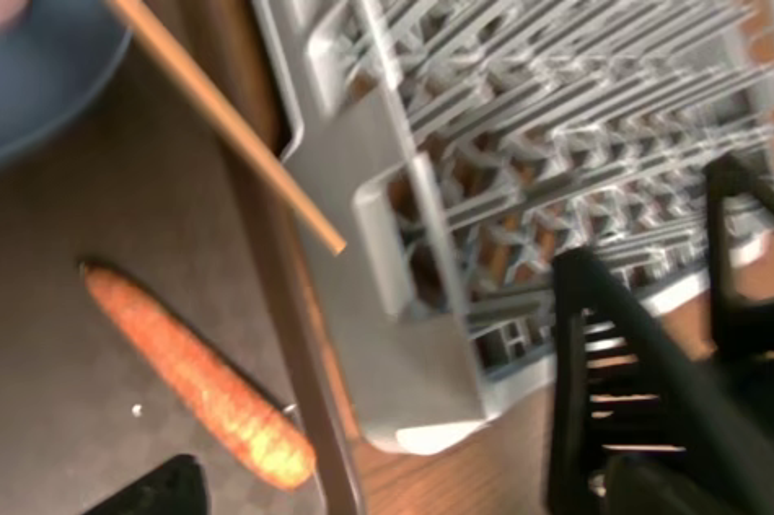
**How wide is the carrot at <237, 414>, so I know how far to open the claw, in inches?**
It measures about 0.8 inches.

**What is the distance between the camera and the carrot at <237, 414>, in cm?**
I'd estimate 22.6 centimeters.

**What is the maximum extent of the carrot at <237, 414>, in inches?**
I make the carrot at <237, 414> about 5.0 inches.

